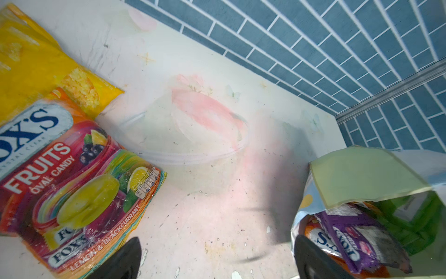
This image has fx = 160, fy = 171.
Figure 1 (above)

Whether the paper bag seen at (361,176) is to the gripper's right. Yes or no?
Yes.
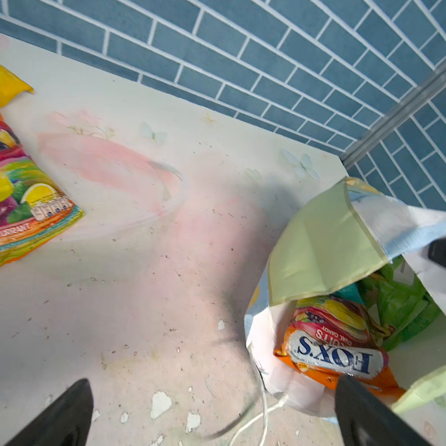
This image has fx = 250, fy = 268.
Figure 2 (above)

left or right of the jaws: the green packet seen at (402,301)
Right.
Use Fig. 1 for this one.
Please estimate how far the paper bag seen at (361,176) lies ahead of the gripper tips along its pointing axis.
About 129 millimeters.
